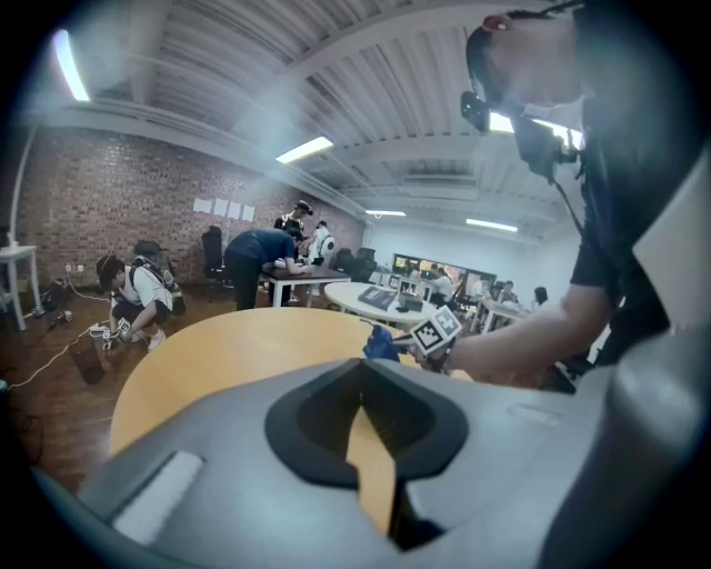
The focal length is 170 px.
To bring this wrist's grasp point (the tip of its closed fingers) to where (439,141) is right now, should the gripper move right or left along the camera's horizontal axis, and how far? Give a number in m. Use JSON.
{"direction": "right", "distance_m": 1.146}

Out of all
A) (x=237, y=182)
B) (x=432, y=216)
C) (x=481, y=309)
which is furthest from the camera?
(x=432, y=216)

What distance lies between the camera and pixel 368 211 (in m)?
4.653

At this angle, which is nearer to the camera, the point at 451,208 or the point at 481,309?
the point at 481,309

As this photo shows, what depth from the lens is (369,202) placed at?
4911 millimetres

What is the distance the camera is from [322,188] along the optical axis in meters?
3.861

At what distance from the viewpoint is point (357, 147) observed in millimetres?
2379

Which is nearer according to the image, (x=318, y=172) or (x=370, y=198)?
(x=318, y=172)

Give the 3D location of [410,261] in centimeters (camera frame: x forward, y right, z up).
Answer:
(466.1, 163.8, 52.4)

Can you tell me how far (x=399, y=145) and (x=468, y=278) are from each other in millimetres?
3701

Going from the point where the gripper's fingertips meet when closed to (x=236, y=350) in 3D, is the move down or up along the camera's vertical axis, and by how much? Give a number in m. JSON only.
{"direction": "down", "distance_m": 0.154}

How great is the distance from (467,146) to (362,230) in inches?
163.68

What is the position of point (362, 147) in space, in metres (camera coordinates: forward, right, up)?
(2.330, 0.153, 2.178)

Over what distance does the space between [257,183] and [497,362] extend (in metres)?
3.768

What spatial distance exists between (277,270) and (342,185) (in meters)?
3.465

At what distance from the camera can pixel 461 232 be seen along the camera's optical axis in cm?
396.8

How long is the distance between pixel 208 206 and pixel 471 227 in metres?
5.743

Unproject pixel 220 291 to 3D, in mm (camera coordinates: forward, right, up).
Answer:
(2415, -2257, -202)

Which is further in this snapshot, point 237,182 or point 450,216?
point 450,216

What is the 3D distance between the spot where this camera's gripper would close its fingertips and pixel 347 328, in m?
0.646

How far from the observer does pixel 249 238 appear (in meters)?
1.211

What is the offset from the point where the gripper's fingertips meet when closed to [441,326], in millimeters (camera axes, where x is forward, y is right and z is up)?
(212, 177, -44)

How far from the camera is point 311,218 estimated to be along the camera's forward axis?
397.8 cm

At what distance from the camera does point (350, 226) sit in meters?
5.297

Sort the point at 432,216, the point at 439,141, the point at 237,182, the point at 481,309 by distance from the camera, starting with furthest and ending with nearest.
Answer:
1. the point at 432,216
2. the point at 481,309
3. the point at 237,182
4. the point at 439,141

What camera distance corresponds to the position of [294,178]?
328.9cm

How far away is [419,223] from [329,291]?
4.162 metres
